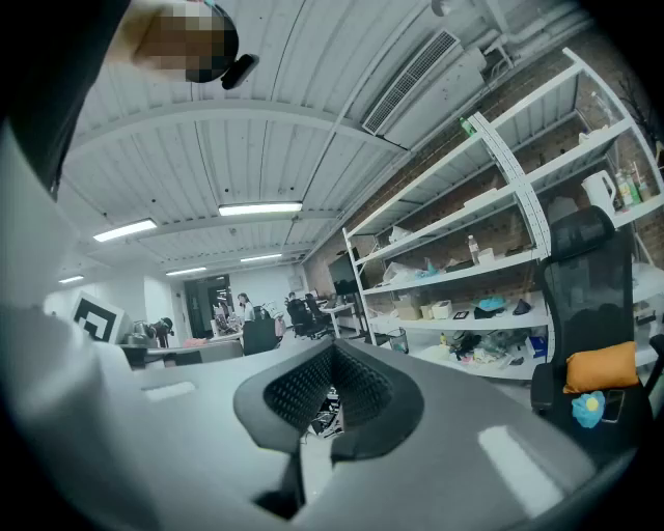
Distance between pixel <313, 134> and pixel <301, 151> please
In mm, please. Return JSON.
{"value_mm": 276}
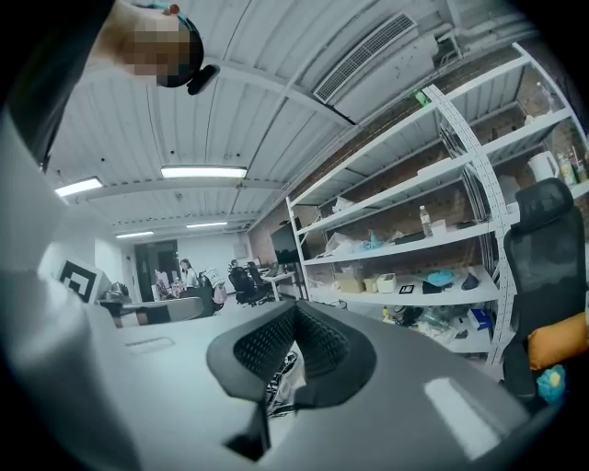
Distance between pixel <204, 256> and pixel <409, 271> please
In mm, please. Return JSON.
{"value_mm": 5715}
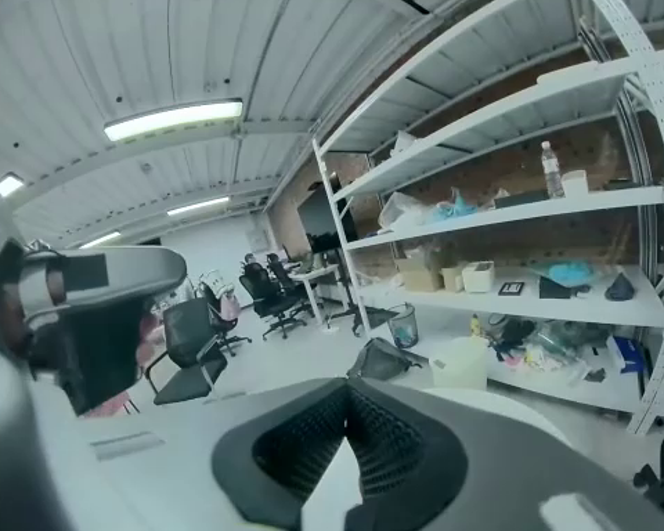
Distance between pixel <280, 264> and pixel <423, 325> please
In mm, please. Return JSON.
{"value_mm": 2248}
